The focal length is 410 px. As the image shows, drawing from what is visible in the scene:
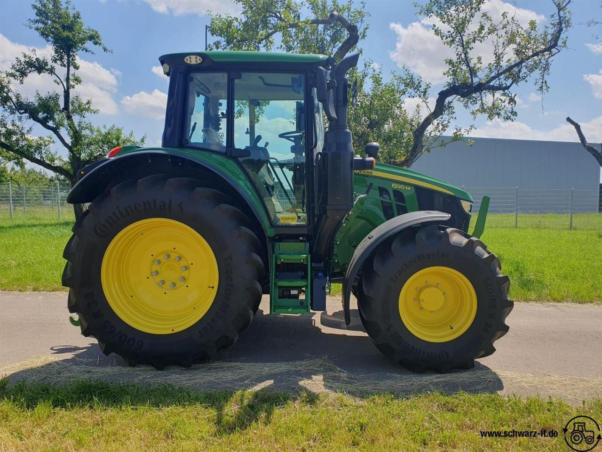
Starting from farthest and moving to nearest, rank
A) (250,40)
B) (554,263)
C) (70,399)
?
(250,40) > (554,263) > (70,399)

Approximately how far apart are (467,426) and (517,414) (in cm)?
38

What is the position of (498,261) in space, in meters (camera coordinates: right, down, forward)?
(1.68, 0.30, 3.48)

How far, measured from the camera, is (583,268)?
24.1ft

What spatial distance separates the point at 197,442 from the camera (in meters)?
2.32

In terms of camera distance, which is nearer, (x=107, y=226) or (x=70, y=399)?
(x=70, y=399)

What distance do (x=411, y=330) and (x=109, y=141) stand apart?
16727 millimetres

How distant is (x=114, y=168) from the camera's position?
3535 mm

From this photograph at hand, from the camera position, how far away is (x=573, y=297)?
18.7 feet

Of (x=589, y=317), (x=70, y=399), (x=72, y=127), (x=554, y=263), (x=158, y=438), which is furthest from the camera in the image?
(x=72, y=127)

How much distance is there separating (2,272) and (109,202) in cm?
492

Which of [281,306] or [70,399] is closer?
[70,399]

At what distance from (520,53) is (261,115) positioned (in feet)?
28.0

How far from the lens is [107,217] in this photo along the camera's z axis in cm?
331

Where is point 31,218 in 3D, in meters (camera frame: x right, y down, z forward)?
(-12.70, -0.34, 19.33)

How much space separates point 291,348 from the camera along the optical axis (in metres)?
3.85

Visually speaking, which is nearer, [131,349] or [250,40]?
[131,349]

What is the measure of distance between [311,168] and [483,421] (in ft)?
7.71

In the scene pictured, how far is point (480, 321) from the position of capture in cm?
332

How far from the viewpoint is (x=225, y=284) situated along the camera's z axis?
3.30 meters

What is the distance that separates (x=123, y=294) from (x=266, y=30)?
9.11 metres

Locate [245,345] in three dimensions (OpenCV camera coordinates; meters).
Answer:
(-0.53, 1.14, 3.92)

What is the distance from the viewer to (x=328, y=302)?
5.62 meters
